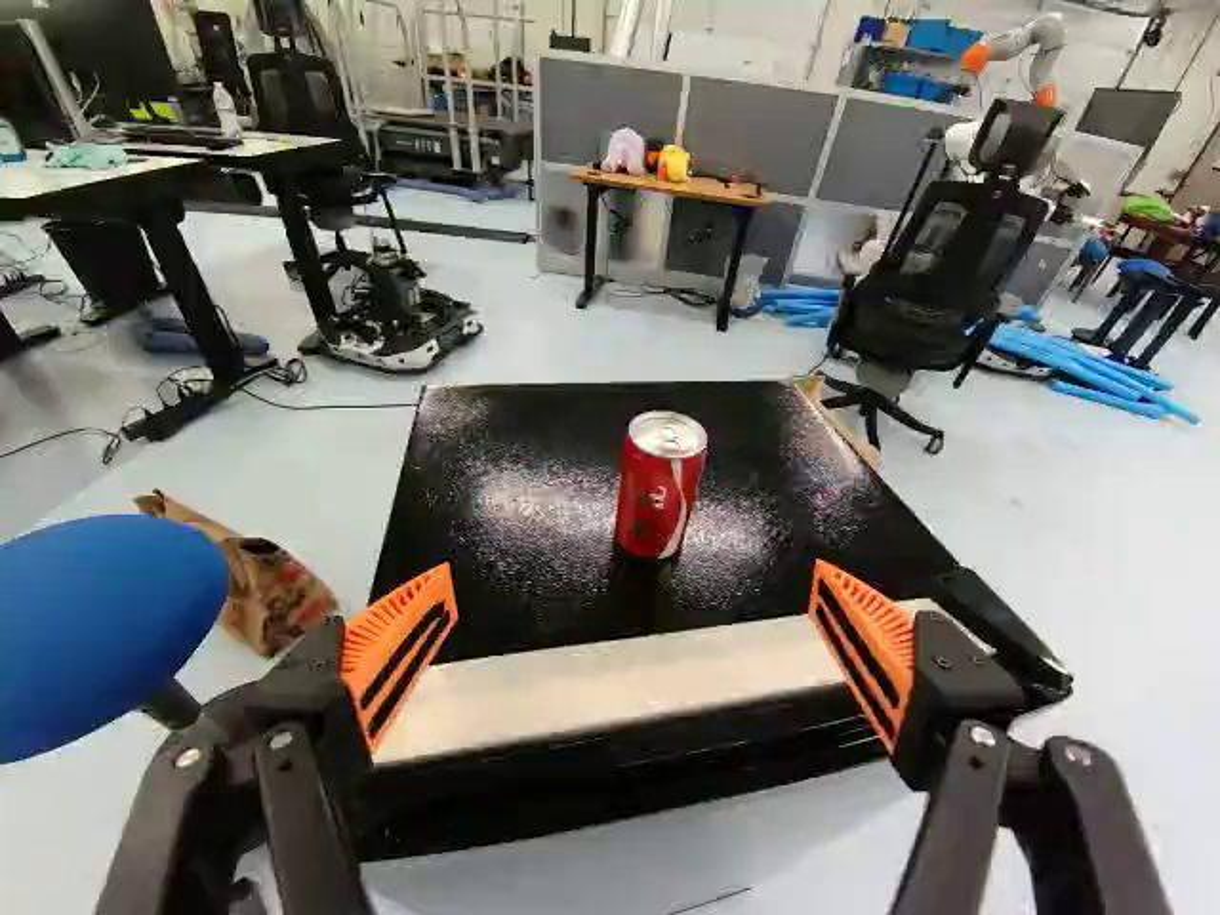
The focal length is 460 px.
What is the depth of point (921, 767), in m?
0.114
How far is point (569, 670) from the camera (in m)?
0.285
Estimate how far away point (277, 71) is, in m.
1.808
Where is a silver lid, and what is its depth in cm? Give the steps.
Position in the image: (662, 433)
Edges: (629, 430), (707, 438)
Size in the image = sqrt((707 - 629)^2 + (438 - 430)^2) = 78 px
True size ≈ 5.4 cm
Depth = focal length * true size / size in the image = 460 * 5.4 / 78 = 31.8 cm
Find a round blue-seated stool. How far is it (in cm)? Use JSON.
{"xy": [111, 595], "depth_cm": 48.9}
